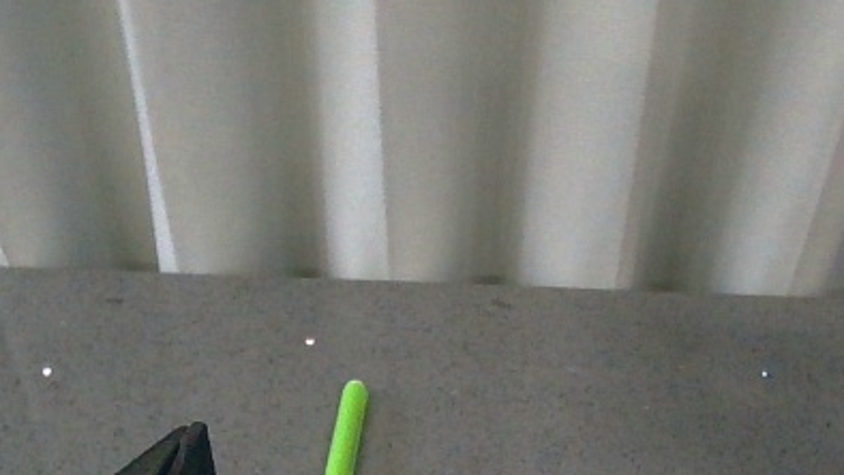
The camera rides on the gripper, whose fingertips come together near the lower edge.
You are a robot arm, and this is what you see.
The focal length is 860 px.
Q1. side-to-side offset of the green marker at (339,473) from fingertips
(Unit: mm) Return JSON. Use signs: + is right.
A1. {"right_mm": -81}

